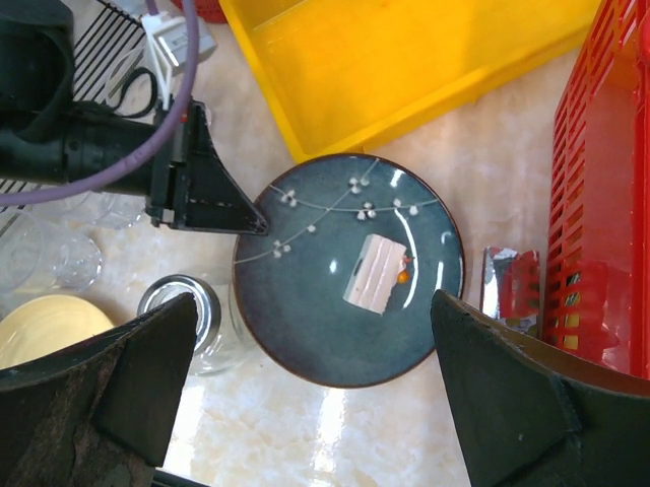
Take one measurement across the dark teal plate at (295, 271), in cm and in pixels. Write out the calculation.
Physical size ≈ 20.7 cm
Edge pixels: (295, 373), (399, 166)
Size in the image = √((399 − 295)² + (373 − 166)²) = 232 px
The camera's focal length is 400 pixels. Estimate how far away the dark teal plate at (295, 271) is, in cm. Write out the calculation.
Distance = focal length × physical size ÷ size in the image = 400 × 20.7 ÷ 232 = 35.7 cm
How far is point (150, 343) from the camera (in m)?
0.11
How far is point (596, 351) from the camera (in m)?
0.21
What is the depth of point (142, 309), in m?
0.33
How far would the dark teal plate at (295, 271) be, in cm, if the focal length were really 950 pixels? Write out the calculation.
Distance = focal length × physical size ÷ size in the image = 950 × 20.7 ÷ 232 = 84.8 cm
